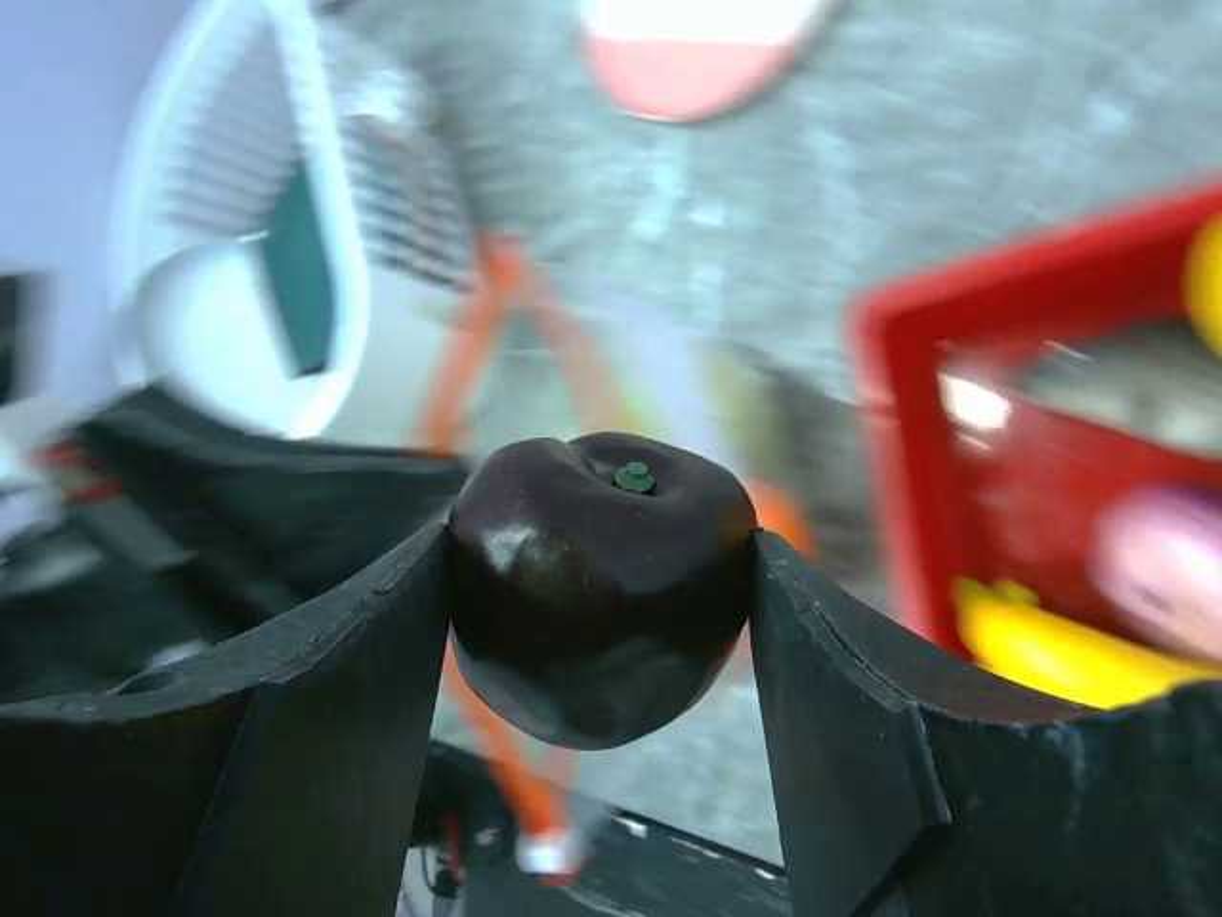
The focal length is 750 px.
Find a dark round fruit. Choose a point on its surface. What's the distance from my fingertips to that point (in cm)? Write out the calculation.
Where the fingertips would meet: pixel (598, 548), depth: about 14.9 cm
Dark round fruit: pixel (596, 554), depth: about 12.5 cm
Forward = object depth - fingertip depth = 12.5 - 14.9 = -2.4 cm
Right of the fingertips: about 0.0 cm
Down from the fingertips: about -0.2 cm
Distance = sqrt(forward^2 + right^2 + down^2) = sqrt((-2.4)^2 + 0.0^2 + (-0.2)^2) = 2.4 cm
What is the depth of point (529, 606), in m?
0.125
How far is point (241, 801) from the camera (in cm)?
7.0
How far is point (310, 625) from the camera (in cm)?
9.5
